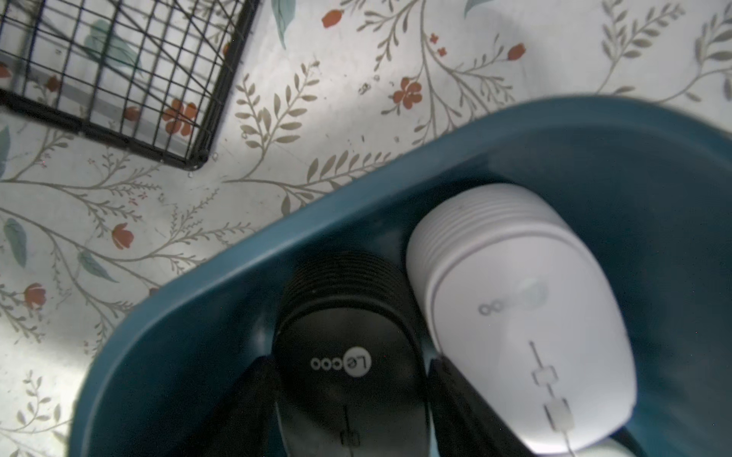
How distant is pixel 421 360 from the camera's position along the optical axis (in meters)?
0.084

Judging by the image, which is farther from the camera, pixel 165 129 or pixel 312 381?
pixel 165 129

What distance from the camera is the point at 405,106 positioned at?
0.381 feet

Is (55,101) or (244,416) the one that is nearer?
(244,416)

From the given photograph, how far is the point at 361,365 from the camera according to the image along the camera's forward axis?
0.081m

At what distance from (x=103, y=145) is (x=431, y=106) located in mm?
156

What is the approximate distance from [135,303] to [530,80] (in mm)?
209

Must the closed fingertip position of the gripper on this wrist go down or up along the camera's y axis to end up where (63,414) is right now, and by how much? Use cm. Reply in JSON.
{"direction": "down", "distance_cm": 3.9}

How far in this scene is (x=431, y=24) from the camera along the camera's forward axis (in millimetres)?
114

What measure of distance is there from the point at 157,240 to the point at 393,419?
126 mm

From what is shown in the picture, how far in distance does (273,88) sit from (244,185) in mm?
44

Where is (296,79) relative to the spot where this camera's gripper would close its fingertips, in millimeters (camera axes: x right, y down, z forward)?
(-27, -112, 22)

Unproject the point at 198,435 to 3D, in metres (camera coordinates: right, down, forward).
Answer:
(-0.037, 0.047, 0.061)

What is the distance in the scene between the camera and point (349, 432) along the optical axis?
0.278 feet

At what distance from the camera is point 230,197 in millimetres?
121

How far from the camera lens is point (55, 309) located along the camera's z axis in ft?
0.417

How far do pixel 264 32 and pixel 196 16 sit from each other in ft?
0.104

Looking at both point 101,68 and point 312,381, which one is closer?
point 312,381

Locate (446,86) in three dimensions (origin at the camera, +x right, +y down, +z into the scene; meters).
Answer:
(0.041, -0.057, 0.115)

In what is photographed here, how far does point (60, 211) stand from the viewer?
0.125 metres

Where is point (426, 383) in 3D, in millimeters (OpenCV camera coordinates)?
(24, 50, 86)

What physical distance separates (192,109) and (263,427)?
12.5 centimetres

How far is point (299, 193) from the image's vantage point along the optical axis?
0.392 feet

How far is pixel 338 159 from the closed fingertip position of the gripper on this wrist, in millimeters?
82

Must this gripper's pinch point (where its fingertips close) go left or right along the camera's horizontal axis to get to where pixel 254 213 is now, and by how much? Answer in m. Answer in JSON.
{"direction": "left", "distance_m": 0.048}
